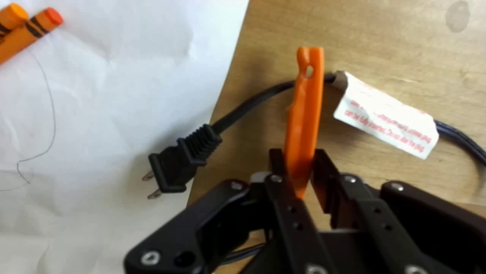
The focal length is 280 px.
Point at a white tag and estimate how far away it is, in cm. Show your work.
Pixel: (370, 110)
Endpoints: (372, 134), (391, 97)
Size in the image = sqrt((391 - 372)^2 + (134 - 97)^2) = 42 px
Real size: about 2.4 cm
Distance = focal length * real size / size in the image = 280 * 2.4 / 42 = 16.0 cm
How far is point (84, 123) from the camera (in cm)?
15.3
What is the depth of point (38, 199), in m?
0.173
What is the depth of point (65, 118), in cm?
15.1
